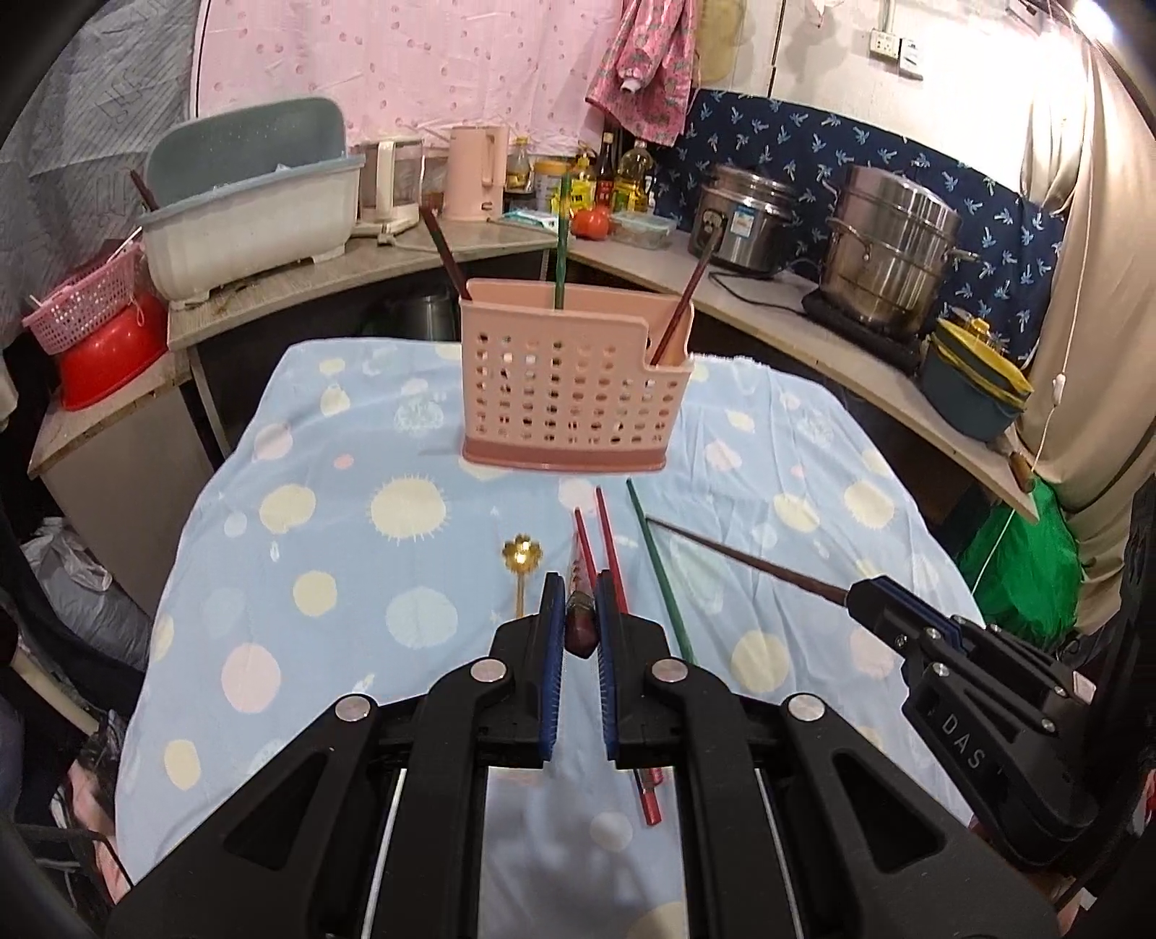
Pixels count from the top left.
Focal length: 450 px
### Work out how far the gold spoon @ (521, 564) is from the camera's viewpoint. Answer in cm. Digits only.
30.9

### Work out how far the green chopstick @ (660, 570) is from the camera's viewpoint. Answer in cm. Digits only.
32.3

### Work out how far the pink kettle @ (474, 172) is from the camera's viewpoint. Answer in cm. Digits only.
83.8

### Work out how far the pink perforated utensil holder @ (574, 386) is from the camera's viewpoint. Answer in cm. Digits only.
34.1

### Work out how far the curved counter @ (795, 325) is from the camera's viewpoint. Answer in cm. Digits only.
75.8

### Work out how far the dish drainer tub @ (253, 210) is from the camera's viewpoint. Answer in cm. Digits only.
45.3

